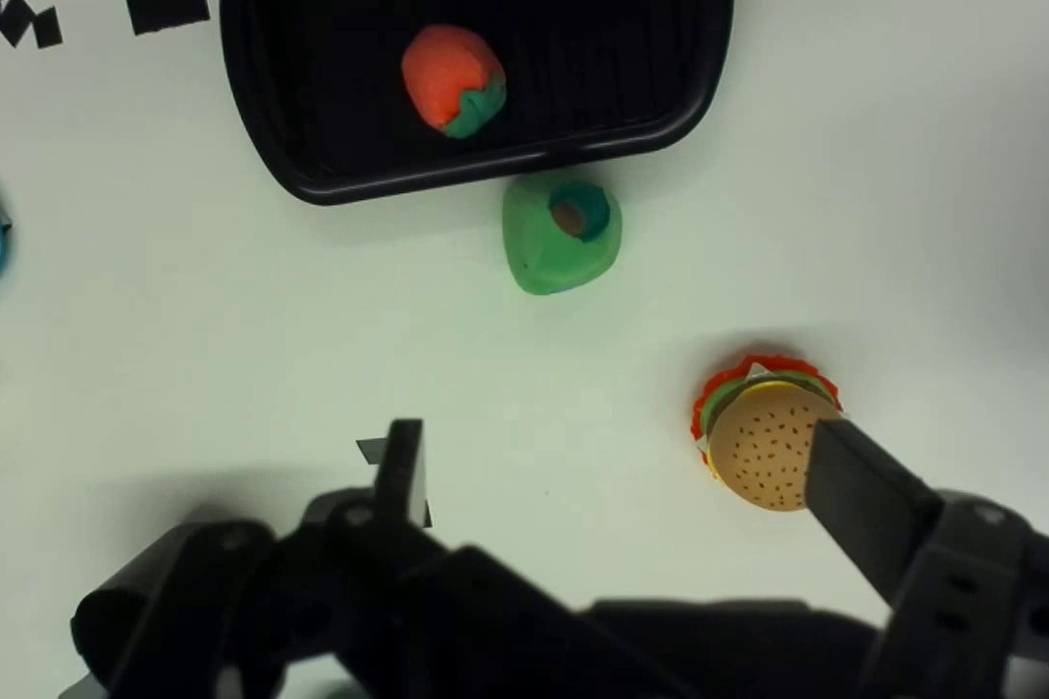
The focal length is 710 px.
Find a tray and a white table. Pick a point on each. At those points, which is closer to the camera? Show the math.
Tray: pixel (619, 79), depth ≈ 36.8 cm
White table: pixel (277, 319), depth ≈ 44.7 cm
Comparison: 36.8 < 44.7
Closer: tray
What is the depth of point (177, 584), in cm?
9.8
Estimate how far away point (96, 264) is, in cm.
46.0
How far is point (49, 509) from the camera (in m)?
0.530
